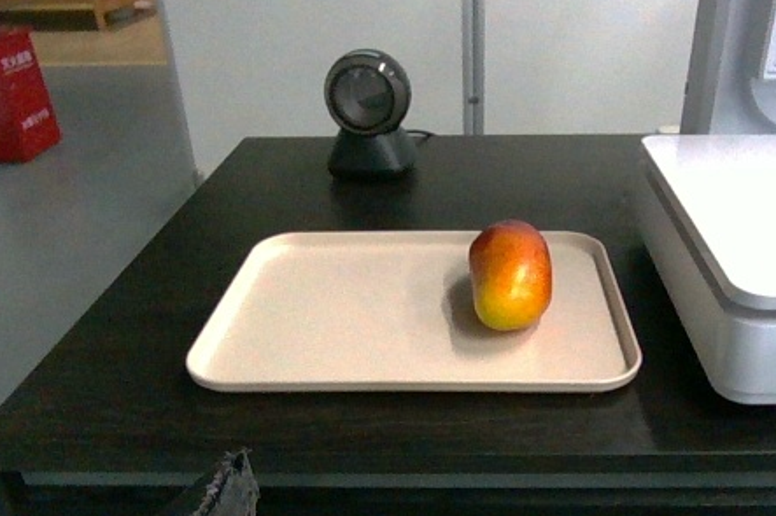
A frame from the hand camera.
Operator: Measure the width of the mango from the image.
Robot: 58 mm
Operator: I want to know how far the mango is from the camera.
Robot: 488 mm
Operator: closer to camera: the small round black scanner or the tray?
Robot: The tray
